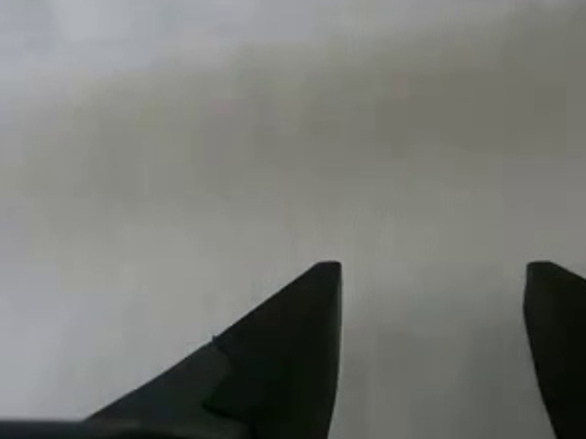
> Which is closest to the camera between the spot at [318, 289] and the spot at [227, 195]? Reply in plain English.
Of the two, the spot at [318, 289] and the spot at [227, 195], the one nearest the camera is the spot at [318, 289].
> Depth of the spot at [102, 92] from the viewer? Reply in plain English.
In this image, the depth of the spot at [102, 92] is roughly 5.4 in.
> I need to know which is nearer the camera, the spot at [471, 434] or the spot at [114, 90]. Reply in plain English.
Comparing how far the spot at [471, 434] and the spot at [114, 90] are from the camera, the nearer is the spot at [471, 434].
